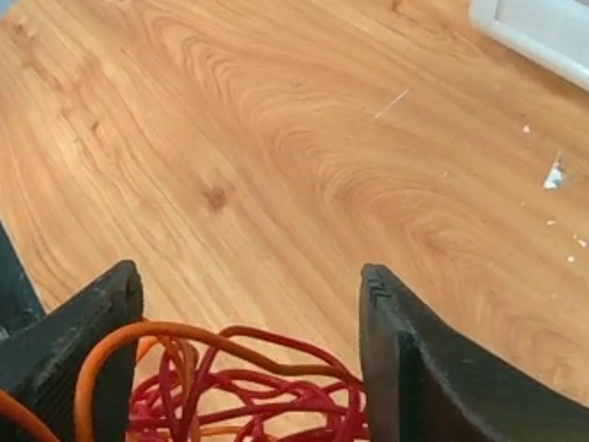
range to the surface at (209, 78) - 455 millimetres.
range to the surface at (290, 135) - 400 millimetres.
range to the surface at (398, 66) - 386 millimetres.
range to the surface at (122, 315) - 121 millimetres.
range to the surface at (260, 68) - 437 millimetres.
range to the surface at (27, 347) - 100 millimetres.
